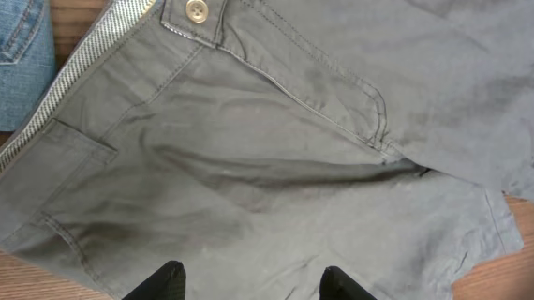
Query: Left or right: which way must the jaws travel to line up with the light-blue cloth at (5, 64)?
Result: From what I can see, left.
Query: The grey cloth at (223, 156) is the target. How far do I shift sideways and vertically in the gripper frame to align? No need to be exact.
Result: Shift 3 cm left and 3 cm down.
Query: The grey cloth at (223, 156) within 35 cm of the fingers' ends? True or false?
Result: true
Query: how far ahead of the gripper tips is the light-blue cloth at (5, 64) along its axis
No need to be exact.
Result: Still 10 cm.
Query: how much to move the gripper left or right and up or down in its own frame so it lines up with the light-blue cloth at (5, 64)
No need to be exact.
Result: It's 14 cm left and 5 cm up.
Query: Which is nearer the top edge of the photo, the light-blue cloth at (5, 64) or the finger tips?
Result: The light-blue cloth at (5, 64) is nearer the top of the photo than the finger tips.
